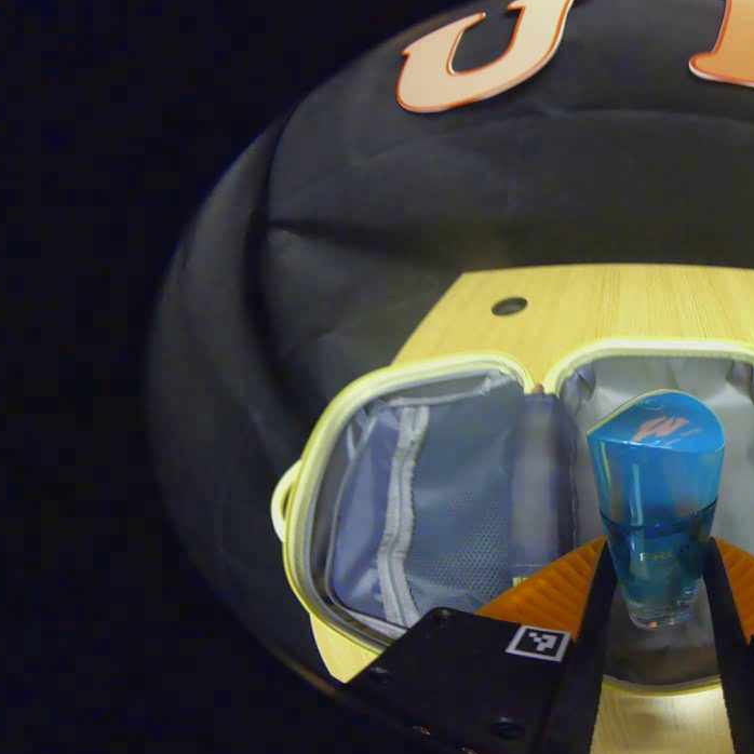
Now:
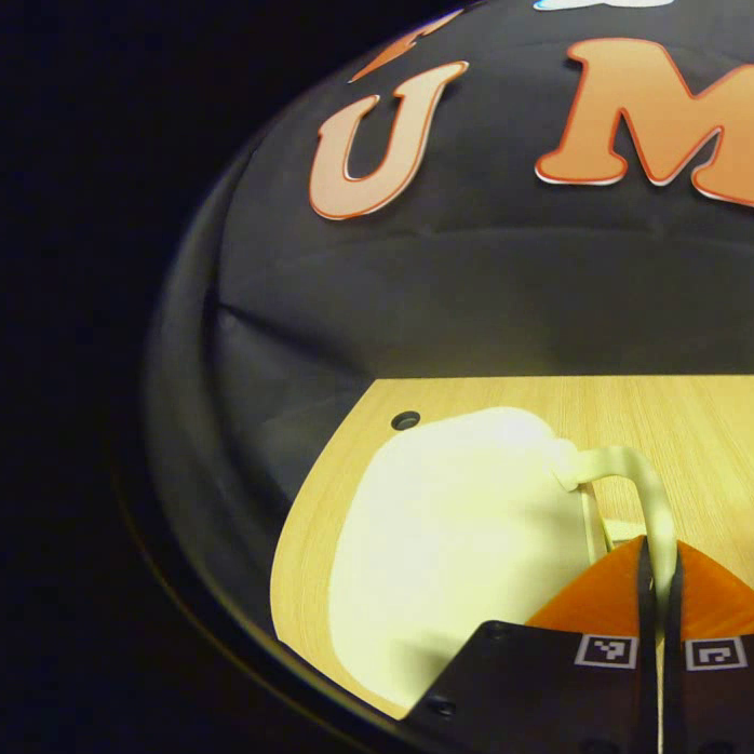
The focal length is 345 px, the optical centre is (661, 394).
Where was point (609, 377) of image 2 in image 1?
[734, 274]
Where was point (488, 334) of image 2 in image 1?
[614, 218]
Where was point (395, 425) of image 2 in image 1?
[497, 311]
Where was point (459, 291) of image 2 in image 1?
[588, 170]
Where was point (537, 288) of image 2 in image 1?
[678, 172]
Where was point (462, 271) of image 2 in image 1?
[595, 150]
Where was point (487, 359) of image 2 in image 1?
[607, 246]
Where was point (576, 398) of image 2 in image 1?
[704, 290]
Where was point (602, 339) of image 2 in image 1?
[736, 232]
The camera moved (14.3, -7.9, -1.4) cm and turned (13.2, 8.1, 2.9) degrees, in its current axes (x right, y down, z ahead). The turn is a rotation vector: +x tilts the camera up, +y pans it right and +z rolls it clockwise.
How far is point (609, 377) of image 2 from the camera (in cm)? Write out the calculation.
Match in image 1: (734, 274)
Lens distortion: too large to triangulate
Estimated depth ≈ 68.9 cm
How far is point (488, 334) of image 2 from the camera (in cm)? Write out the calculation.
Match in image 1: (614, 218)
Lens distortion: too large to triangulate
Estimated depth ≈ 55.1 cm
